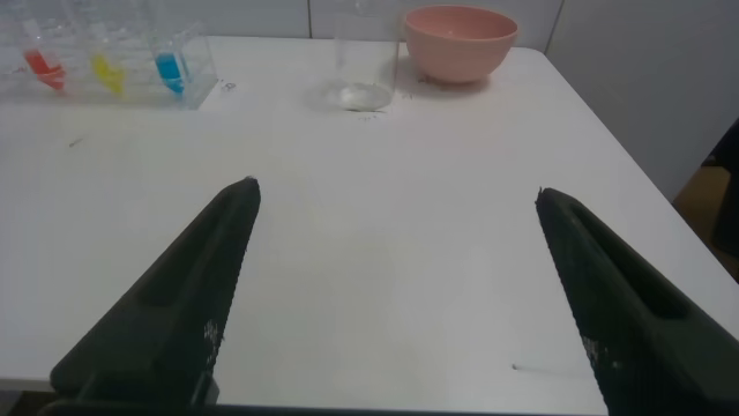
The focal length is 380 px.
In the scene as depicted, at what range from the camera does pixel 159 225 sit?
0.30 meters

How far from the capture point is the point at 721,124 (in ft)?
2.30

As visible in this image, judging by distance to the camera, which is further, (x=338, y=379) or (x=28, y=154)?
(x=28, y=154)

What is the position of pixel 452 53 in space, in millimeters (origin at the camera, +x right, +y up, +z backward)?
(101, 188, -445)

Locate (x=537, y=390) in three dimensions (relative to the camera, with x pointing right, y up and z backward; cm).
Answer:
(9.8, -10.2, -21.3)

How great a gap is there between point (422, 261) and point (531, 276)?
0.08m

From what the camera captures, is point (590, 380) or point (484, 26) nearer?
point (590, 380)

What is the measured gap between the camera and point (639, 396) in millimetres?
75

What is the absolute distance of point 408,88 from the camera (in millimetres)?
499

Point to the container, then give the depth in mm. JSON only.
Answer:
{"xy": [366, 64], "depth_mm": 419}

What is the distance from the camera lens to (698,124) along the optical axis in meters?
0.70

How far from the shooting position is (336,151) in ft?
1.26

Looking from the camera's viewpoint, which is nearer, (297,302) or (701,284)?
(297,302)

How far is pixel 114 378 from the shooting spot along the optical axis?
6.2cm

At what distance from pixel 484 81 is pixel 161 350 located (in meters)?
0.54

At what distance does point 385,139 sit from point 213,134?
186 millimetres

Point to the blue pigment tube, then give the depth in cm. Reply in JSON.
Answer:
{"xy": [171, 67], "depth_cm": 42.2}

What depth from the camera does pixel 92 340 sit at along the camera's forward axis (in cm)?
6.7

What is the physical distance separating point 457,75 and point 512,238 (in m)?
0.26
